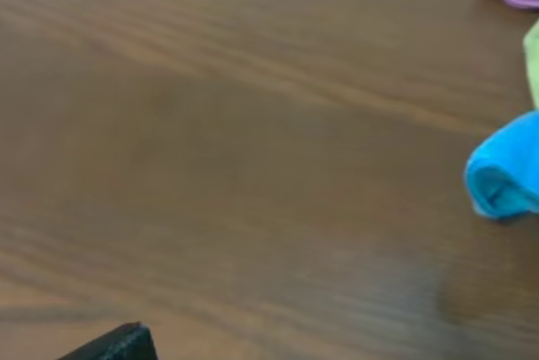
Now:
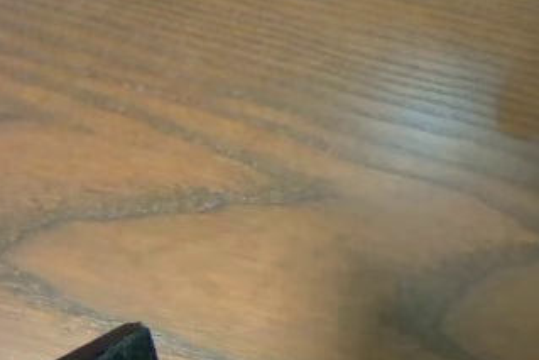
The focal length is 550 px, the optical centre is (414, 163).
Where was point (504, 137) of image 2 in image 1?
[441, 322]
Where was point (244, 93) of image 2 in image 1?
[261, 294]
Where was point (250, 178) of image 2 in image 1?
[265, 357]
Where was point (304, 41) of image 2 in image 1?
[303, 254]
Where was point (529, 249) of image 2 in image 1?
out of view
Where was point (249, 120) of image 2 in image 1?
[264, 314]
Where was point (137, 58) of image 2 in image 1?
[188, 270]
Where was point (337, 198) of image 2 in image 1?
out of view
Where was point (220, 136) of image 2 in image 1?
[245, 326]
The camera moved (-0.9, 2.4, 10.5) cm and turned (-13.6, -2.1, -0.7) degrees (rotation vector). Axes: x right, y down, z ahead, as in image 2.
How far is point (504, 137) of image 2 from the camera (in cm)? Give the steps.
In image 1: (441, 322)
Lens distortion: small
With the camera's turn undone = (441, 322) rotated by (13.6, 2.1, 0.7) degrees = (459, 188)
Disparity in y = 188 - 137 = 51 px
Pixels from centre = 188 - 163 = 25 px
Depth = (focal length × move down - pixels from centre × move ahead) / disparity = (550 × 2.4 - 25 × 10.5) / 51 = (1320 - 262.5) / 51 = 1057.5 / 51 = 20.7 cm
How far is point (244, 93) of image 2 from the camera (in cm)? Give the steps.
In image 1: (261, 294)
Lens distortion: small
With the camera's turn undone = (261, 294) rotated by (13.6, 2.1, 0.7) degrees = (286, 159)
Disparity in y = 159 - 93 = 66 px
Pixels from centre = 159 - 163 = -4 px
Depth = (focal length × move down - pixels from centre × move ahead) / disparity = (550 × 2.4 - (-4) × 10.5) / 66 = (1320 - (-42)) / 66 = 1362 / 66 = 20.6 cm
